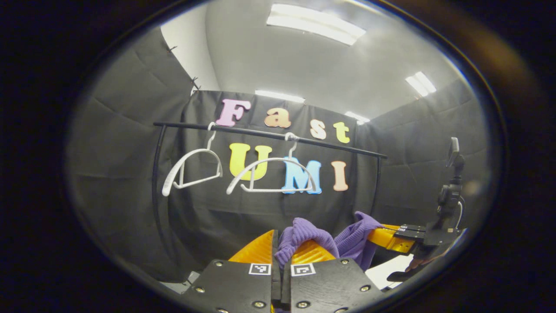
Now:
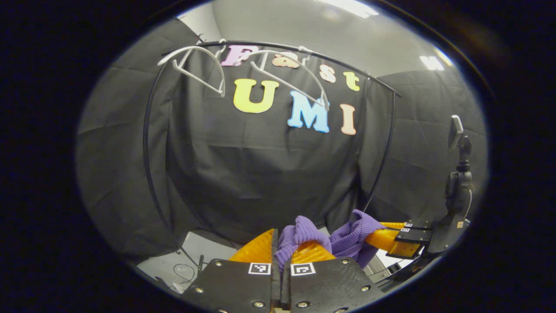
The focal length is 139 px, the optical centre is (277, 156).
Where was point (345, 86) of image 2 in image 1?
[335, 140]
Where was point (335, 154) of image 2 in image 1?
[329, 211]
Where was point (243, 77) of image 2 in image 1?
[237, 141]
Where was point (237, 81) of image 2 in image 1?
[232, 146]
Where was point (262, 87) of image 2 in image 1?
[256, 152]
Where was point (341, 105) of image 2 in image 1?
[332, 163]
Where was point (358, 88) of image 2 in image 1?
[348, 140]
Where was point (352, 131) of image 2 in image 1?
[345, 187]
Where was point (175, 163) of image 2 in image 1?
[177, 220]
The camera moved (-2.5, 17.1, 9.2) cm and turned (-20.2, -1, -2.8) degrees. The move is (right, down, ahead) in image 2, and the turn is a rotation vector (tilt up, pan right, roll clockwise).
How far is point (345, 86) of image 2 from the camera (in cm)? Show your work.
Match in image 1: (335, 140)
Lens distortion: too large to triangulate
Estimated depth: about 94.9 cm
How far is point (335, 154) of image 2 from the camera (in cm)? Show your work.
Match in image 1: (329, 211)
Lens distortion: too large to triangulate
Estimated depth: about 102.4 cm
